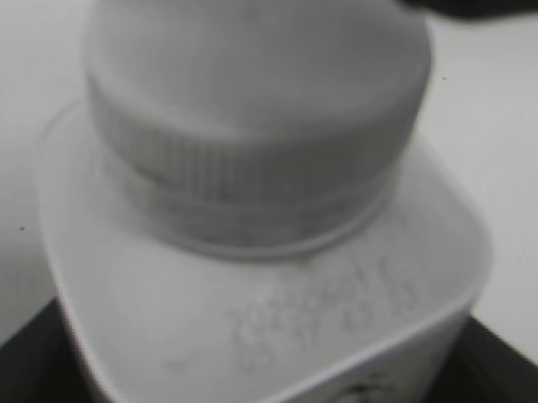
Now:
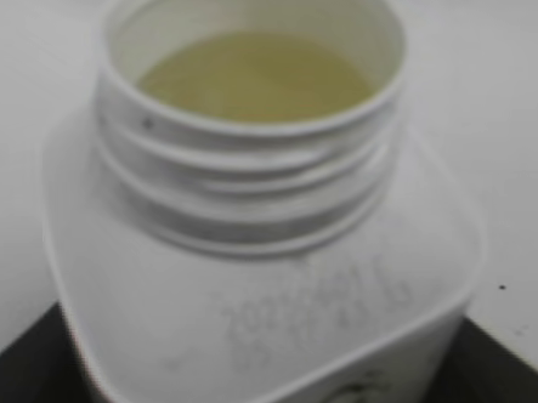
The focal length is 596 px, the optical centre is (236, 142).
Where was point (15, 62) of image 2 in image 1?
out of view
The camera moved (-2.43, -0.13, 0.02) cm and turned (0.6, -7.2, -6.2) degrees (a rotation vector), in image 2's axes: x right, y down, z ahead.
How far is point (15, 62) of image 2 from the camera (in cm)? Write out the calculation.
Match in image 1: out of view, so can't triangulate
Depth: about 22.3 cm
